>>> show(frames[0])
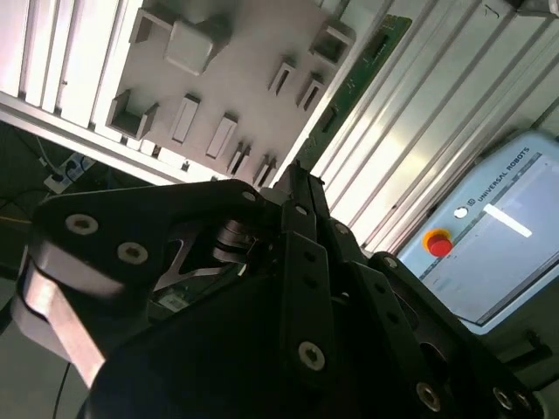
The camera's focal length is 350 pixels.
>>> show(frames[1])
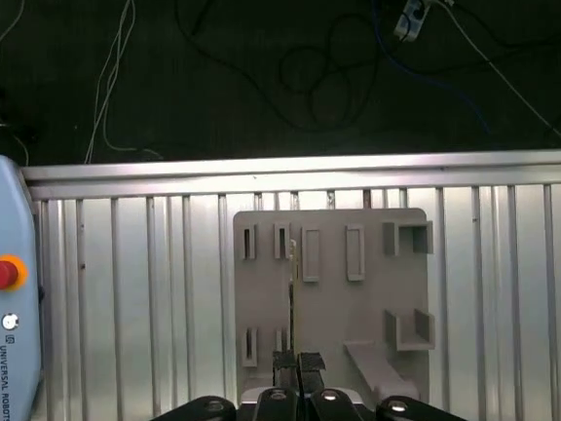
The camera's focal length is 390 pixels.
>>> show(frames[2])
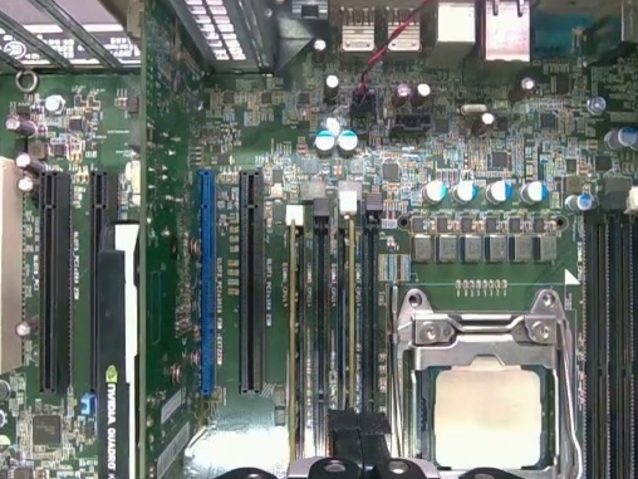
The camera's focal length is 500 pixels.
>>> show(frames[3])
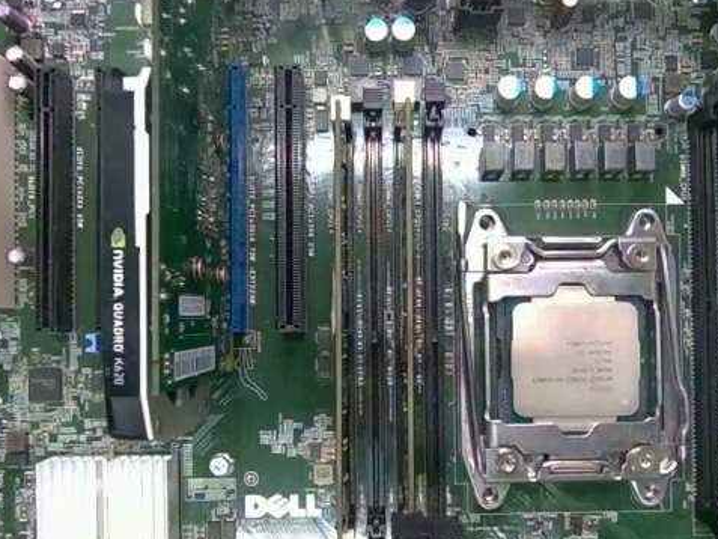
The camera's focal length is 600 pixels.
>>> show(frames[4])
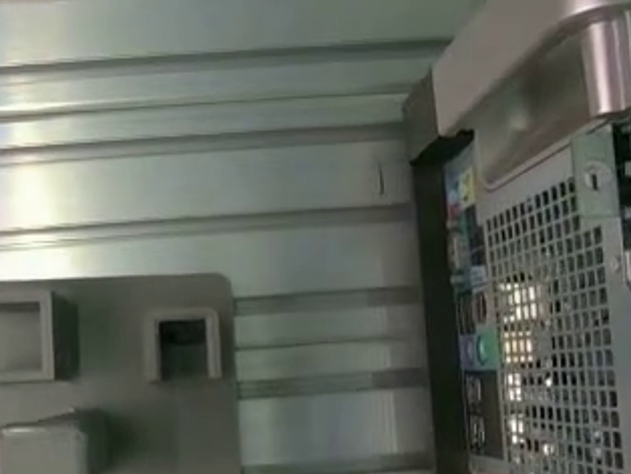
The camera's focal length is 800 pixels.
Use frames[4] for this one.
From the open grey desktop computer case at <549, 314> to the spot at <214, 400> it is 6.0 in.
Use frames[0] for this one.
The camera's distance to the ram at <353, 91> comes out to 6.7 in.
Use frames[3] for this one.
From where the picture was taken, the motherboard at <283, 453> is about 8.0 in away.
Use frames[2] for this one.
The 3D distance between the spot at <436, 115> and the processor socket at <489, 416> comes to 5.0 in.
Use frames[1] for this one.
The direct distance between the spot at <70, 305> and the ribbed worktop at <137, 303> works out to 3.0 in.
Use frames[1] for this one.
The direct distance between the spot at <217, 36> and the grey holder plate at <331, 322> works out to 44.7 in.
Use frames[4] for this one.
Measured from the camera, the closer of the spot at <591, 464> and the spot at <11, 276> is the spot at <591, 464>.
